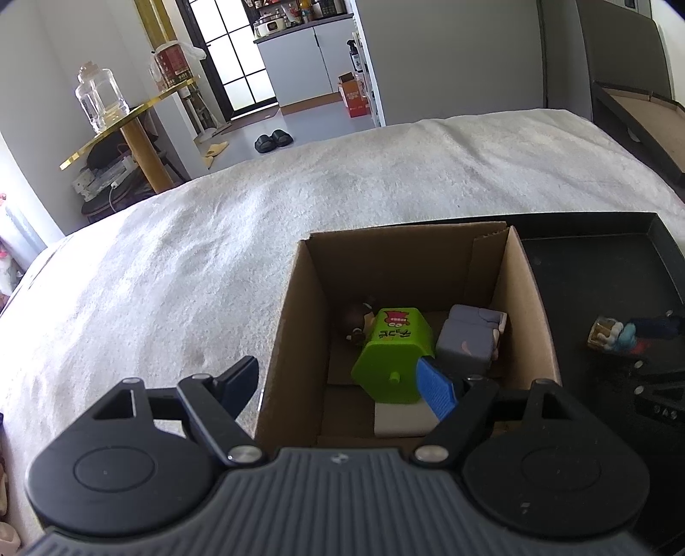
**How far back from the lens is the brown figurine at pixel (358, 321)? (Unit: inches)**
It's about 9.6 in away.

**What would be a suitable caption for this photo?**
A robot gripper faces an open cardboard box of small objects on a white cloth-covered surface.

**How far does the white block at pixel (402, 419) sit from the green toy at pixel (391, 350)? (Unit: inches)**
Roughly 2.1 in.

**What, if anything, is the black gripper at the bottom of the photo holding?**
The gripper does not appear to be holding anything.

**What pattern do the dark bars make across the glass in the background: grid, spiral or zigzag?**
Grid

